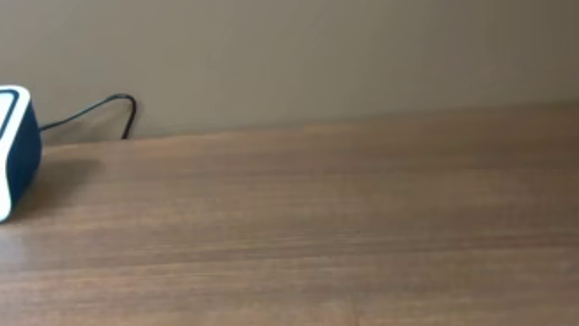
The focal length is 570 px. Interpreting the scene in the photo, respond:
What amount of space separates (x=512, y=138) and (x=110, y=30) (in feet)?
1.38

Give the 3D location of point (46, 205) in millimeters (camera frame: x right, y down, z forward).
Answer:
(-222, 39, 507)

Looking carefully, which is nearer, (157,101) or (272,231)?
(272,231)

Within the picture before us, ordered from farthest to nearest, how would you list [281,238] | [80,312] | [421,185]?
1. [421,185]
2. [281,238]
3. [80,312]

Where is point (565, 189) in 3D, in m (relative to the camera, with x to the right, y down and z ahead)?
(0.227, 0.022, 0.492)

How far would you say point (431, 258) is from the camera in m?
0.42

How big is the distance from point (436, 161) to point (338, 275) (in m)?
0.19

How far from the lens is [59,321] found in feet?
1.21

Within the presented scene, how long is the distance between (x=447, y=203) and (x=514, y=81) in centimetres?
23.2

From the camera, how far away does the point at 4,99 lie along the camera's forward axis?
0.52 metres

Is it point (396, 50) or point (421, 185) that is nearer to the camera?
point (421, 185)

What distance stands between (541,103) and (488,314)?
365mm

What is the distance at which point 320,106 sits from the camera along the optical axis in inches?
24.96

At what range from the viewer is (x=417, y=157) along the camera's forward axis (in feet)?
1.82

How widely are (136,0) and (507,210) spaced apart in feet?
1.30

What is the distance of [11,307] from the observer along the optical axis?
38.3 cm

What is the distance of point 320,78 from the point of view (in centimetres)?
61.9

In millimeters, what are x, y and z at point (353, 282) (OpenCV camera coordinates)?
(43, 82, 397)

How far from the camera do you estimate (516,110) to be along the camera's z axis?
641 mm

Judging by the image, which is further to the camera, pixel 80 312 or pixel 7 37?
pixel 7 37

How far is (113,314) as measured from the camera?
0.38m

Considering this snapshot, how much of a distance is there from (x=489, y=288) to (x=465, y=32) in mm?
316

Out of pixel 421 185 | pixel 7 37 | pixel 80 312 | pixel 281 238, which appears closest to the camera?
pixel 80 312
